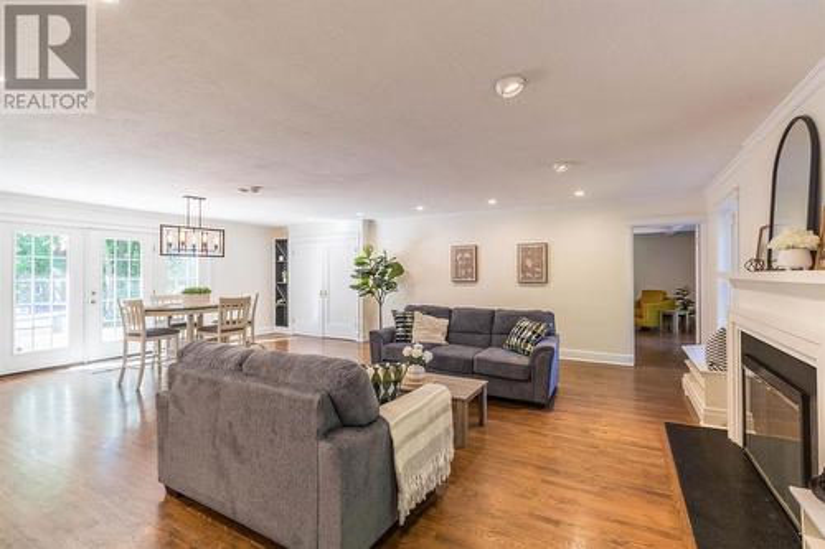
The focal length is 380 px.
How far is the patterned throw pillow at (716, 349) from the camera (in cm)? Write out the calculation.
Edge pixels: (718, 328), (717, 371)
Actual size ≈ 38.5 cm
Size in the image = √((718 − 717)² + (371 − 328)²) = 43 px
Distance from the camera = focal length × actual size / size in the image = 380 × 38.5 / 43 = 340.2 cm
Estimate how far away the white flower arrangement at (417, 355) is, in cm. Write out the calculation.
Edge pixels: (401, 354), (433, 354)
Actual size ≈ 27.1 cm
Size in the image = 433 − 401 = 32 px
Distance from the camera = focal length × actual size / size in the image = 380 × 27.1 / 32 = 321.8 cm
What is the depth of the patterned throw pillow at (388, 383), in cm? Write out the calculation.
Edge pixels: (381, 362), (381, 404)
Actual size ≈ 24.5 cm
Size in the image = 404 − 362 = 42 px
Distance from the camera = focal length × actual size / size in the image = 380 × 24.5 / 42 = 221.7 cm
